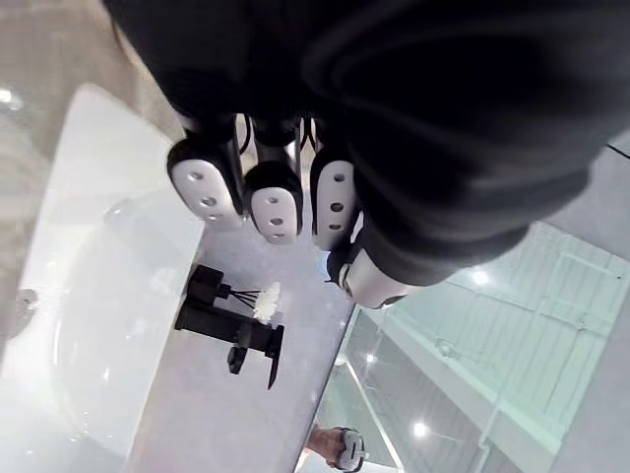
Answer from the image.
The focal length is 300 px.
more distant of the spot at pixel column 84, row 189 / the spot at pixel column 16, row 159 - the spot at pixel column 84, row 189
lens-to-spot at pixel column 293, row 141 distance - 4.3 inches
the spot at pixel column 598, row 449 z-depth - 32.8 inches
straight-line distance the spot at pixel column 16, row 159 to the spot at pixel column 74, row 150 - 1.4 inches
